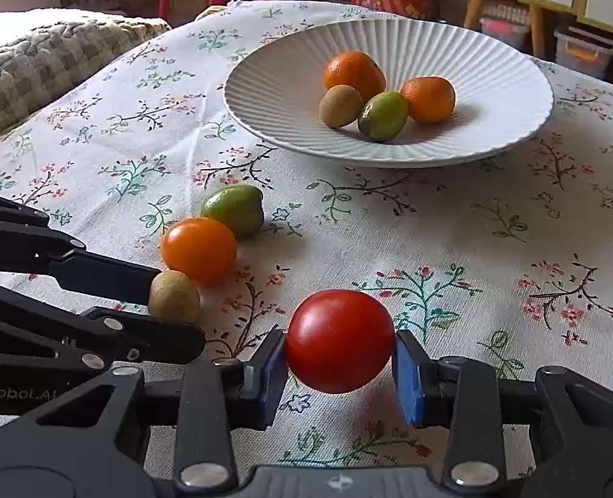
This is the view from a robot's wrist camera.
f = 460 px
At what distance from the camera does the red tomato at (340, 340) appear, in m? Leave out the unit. 0.128
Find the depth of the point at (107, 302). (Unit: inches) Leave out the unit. 8.3
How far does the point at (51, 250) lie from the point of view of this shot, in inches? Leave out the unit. 6.7
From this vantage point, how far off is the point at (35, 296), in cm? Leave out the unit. 21.5
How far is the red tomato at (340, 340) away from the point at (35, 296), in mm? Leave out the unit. 179
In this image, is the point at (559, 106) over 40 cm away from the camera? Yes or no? No
